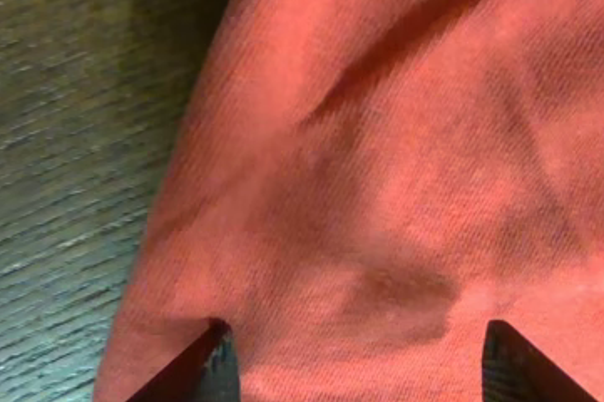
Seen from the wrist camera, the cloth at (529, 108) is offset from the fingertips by 3.0 cm right.
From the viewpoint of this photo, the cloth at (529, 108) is 9.6 cm away.
